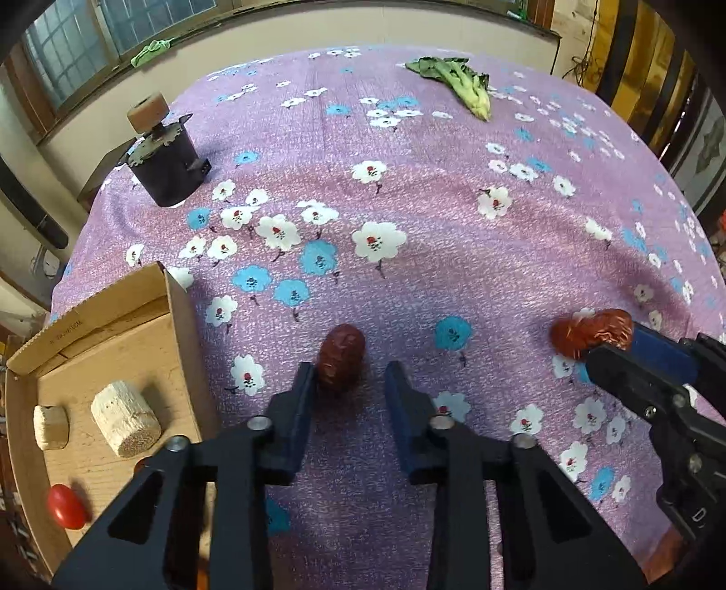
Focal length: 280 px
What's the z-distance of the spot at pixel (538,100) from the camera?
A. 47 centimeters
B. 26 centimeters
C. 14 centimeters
B. 26 centimeters
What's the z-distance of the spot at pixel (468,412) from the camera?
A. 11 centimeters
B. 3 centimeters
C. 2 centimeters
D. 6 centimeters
A. 11 centimeters
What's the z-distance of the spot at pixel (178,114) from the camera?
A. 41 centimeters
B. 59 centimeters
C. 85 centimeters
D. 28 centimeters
D. 28 centimeters
